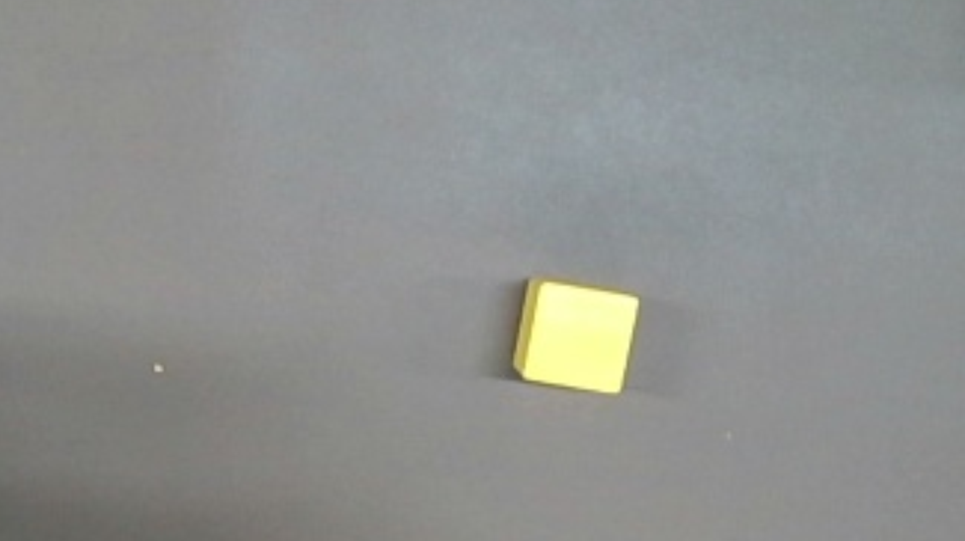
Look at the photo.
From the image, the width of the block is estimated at 5.7 centimetres.
